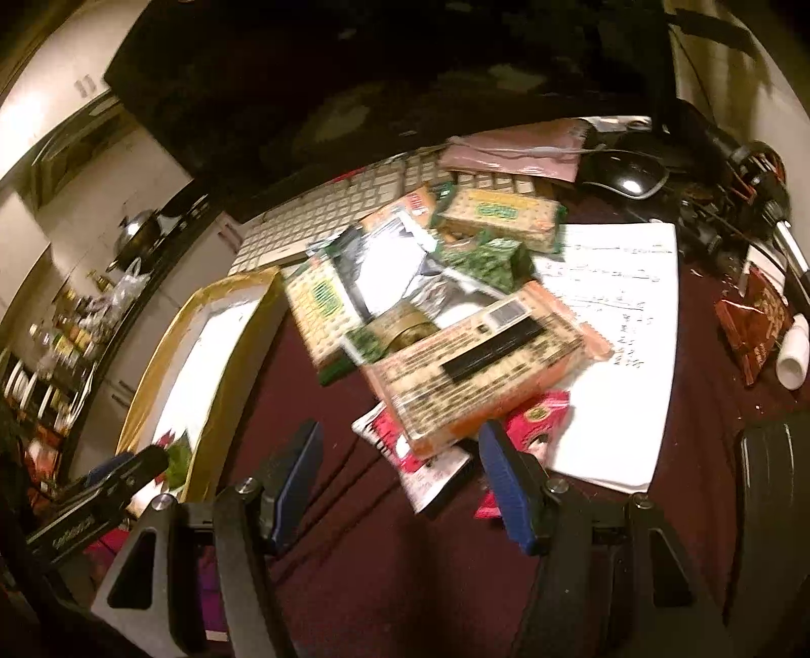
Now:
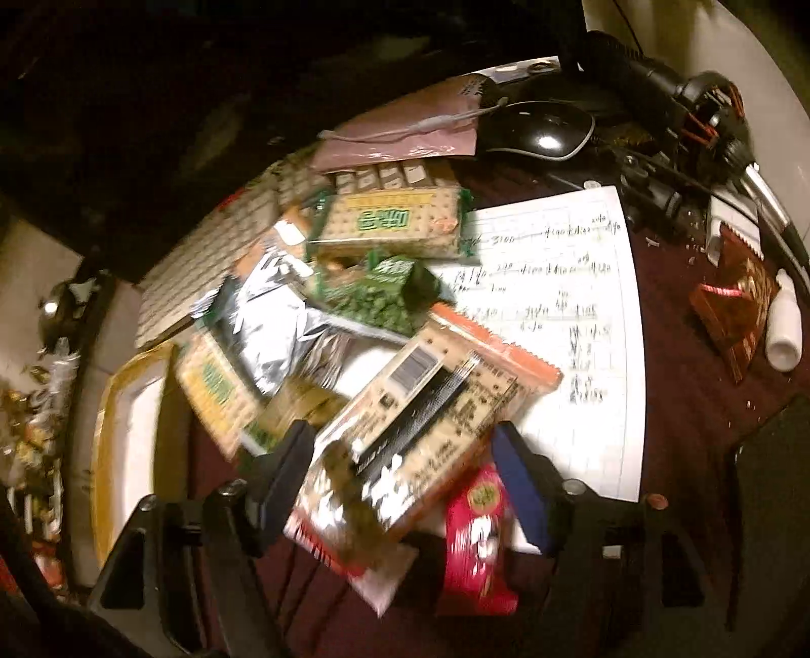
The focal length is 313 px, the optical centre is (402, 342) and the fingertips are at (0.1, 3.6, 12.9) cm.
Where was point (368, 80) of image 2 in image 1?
[491, 103]
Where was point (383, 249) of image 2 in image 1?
[493, 233]
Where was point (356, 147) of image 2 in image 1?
[479, 155]
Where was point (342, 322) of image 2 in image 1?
[455, 274]
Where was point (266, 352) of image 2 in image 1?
[381, 283]
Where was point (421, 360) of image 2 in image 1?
[515, 308]
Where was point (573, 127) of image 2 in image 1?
[651, 176]
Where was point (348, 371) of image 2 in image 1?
[445, 313]
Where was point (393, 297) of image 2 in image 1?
[502, 261]
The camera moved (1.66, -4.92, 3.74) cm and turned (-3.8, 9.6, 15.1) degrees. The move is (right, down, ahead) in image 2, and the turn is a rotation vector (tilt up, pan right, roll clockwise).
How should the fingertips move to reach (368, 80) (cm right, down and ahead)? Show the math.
Match in image 1: (491, 103)
Lens distortion: too large to triangulate
Estimated depth ≈ 19.5 cm
Right of the camera ≈ -2.9 cm
Down from the camera ≈ -22.3 cm
From the fingertips = (right, down, depth) - fingertips = (-2.9, -22.3, 19.5) - (0.1, 3.6, 12.9) = (-3.0, -25.9, 6.6) cm
Is that point where the fingertips would close? no
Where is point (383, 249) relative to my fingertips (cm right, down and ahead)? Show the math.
Match in image 1: (493, 233)
Lens distortion: too large to triangulate
Estimated depth ≈ 16.9 cm
Right of the camera ≈ -1.1 cm
Down from the camera ≈ -5.2 cm
From the fingertips = (right, down, depth) - fingertips = (-1.1, -5.2, 16.9) - (0.1, 3.6, 12.9) = (-1.2, -8.8, 4.0) cm
Is that point where the fingertips would close? no
